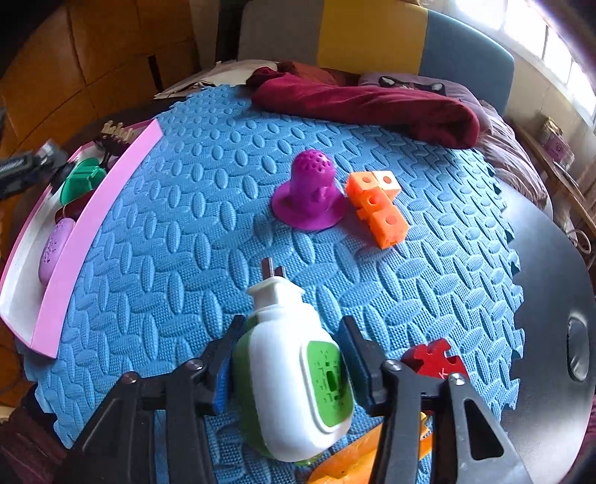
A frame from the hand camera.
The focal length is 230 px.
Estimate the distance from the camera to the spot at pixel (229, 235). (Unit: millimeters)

160

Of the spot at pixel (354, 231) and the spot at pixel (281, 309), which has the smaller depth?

spot at pixel (281, 309)

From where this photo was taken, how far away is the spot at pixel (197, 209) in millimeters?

174

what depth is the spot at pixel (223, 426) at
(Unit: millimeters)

97

